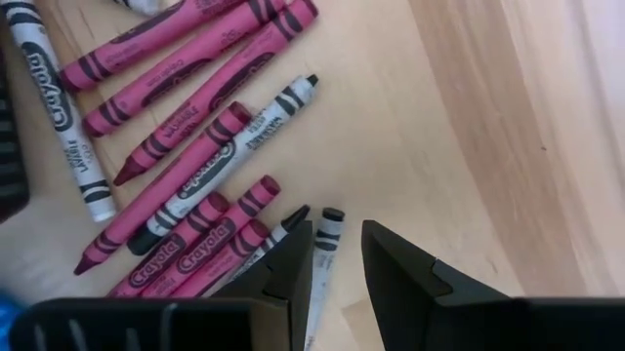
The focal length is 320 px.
Q: Could you tell me how far to the left or right the white-wrapped crayon at (319,268) is from the fingers?
A: Roughly 8mm to the left.
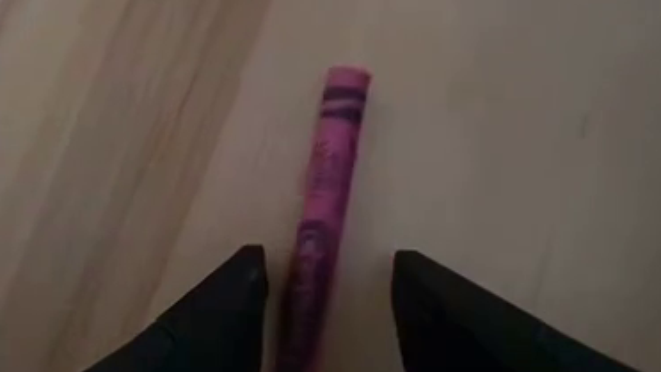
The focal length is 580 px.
Q: Could you tell me how far to the left or right the pink crayon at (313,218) is from the fingers?
A: Roughly 4mm to the left.
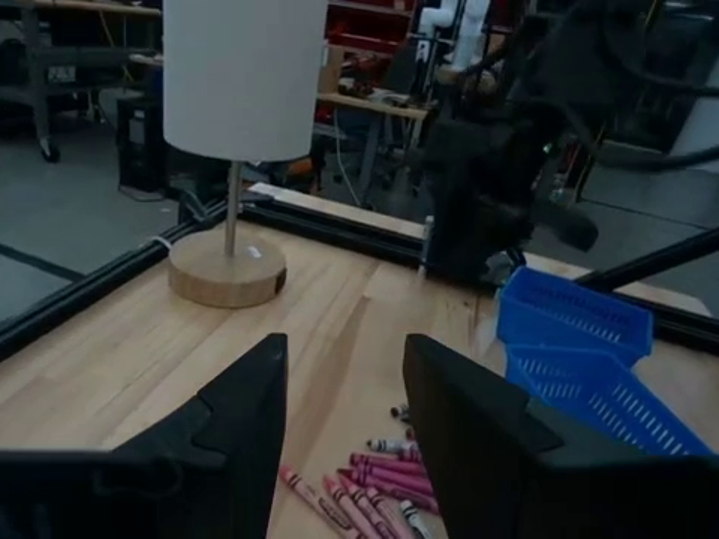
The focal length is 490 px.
Q: Could you tell me how far to the left or right the crayons at (372,494) is from the fingers?
A: Roughly 37mm to the right.
